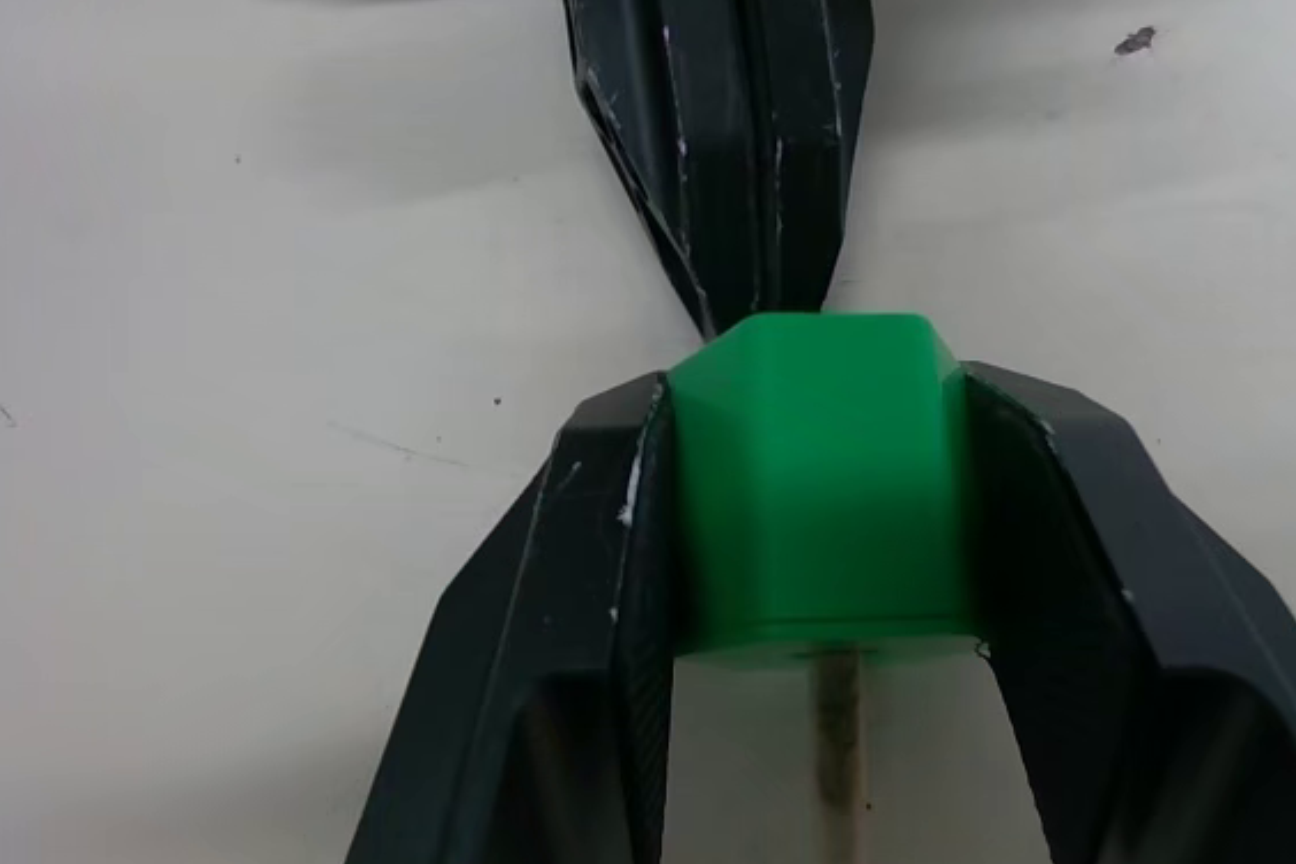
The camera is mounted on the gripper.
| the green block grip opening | 2.6 cm. |
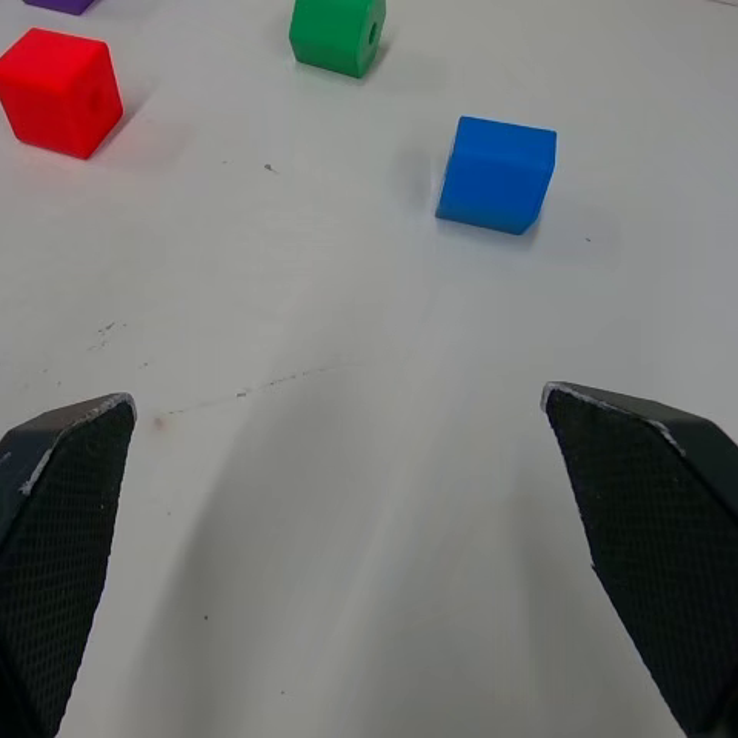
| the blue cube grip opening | 2.9 cm. |
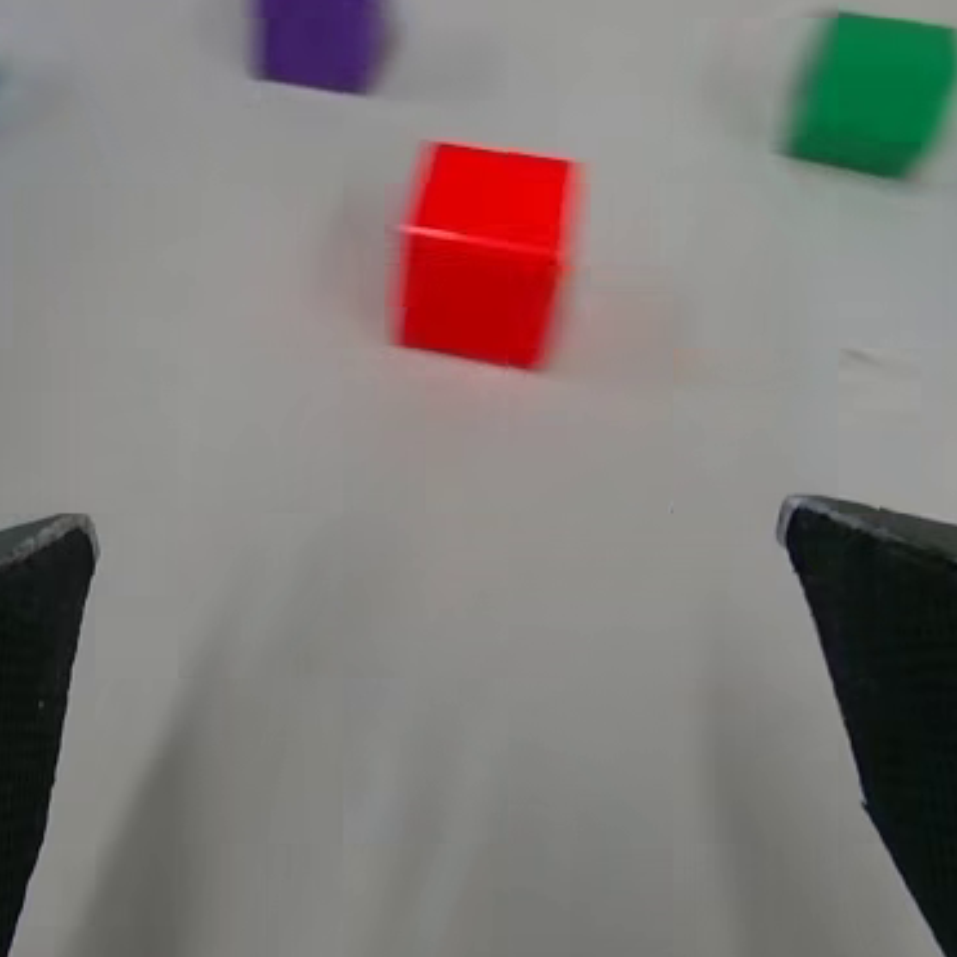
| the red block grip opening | 3.0 cm. |
